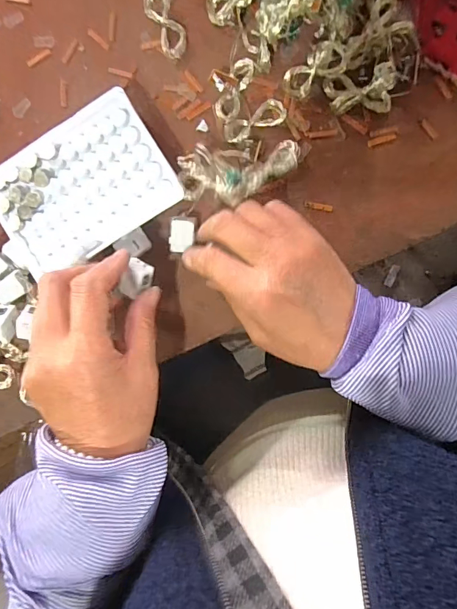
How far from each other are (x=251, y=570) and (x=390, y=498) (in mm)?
90

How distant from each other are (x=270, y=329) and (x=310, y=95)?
7.92 inches

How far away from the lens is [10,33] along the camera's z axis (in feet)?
1.175

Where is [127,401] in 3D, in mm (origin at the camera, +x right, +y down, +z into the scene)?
(-65, 62, 256)

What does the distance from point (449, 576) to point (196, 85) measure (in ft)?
1.211

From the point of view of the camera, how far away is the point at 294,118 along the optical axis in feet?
1.109

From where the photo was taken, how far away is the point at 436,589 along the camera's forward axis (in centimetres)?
17.9

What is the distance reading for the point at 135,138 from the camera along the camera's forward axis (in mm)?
314

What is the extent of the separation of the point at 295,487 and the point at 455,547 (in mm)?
122

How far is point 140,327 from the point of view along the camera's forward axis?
283 mm

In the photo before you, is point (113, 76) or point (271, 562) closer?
point (271, 562)

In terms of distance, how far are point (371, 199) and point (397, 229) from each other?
32 mm

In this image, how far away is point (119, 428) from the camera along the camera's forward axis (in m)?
0.257

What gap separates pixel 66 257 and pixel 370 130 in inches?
10.23

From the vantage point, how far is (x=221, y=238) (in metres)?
0.276

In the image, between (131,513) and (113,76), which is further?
(113,76)

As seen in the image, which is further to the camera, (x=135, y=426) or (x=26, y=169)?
(x=26, y=169)

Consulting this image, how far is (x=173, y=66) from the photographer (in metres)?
0.347

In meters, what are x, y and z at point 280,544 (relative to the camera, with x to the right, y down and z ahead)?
(0.033, 0.150, 0.247)

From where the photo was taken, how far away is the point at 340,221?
332mm

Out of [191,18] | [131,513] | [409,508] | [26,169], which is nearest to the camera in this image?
[409,508]

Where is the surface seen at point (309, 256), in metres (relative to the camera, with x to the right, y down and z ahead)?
(0.052, -0.030, 0.264)

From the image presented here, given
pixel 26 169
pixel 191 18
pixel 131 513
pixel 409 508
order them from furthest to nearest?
pixel 191 18 → pixel 26 169 → pixel 131 513 → pixel 409 508
